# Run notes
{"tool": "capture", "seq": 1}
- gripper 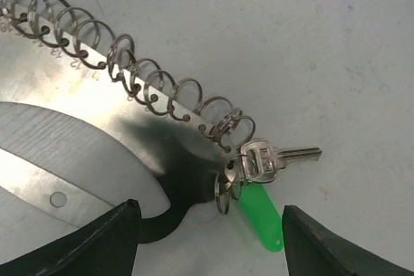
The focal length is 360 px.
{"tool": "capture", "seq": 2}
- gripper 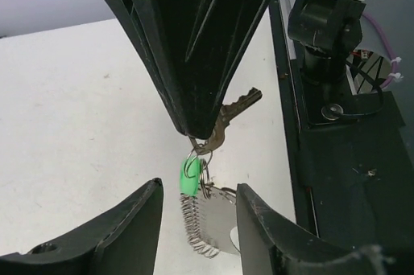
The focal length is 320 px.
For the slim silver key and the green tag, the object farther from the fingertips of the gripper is the slim silver key.
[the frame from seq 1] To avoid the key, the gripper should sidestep left.
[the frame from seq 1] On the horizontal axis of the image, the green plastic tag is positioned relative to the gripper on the right.
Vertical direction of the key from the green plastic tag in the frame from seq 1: up
